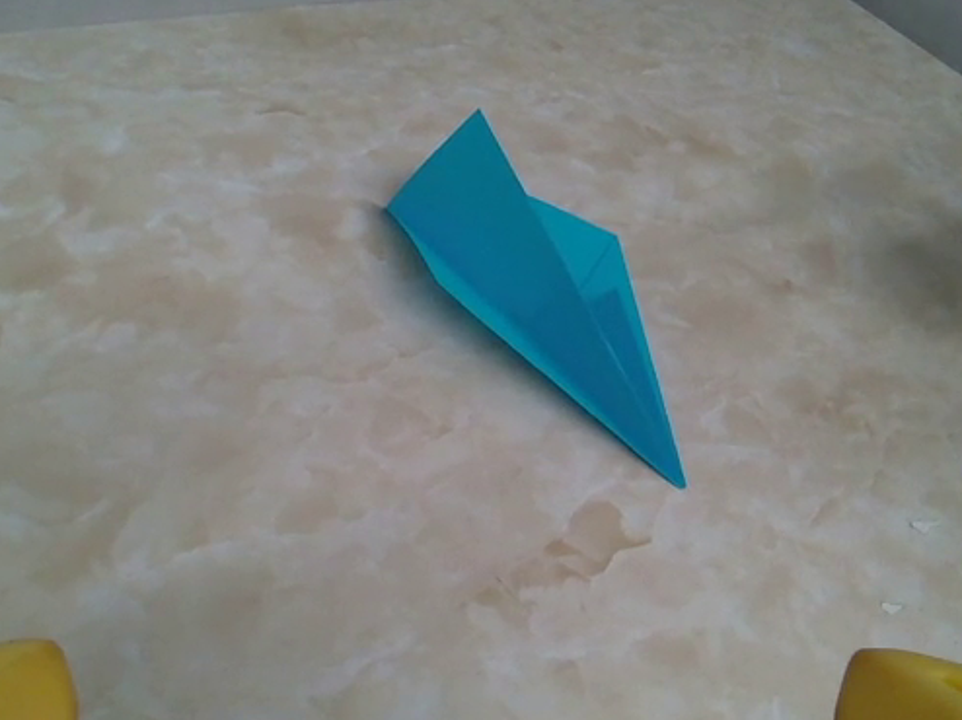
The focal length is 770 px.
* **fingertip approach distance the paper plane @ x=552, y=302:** 10.4 inches
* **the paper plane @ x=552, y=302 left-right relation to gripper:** right
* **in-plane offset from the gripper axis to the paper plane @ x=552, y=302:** 1.7 inches to the right, 1.5 inches down
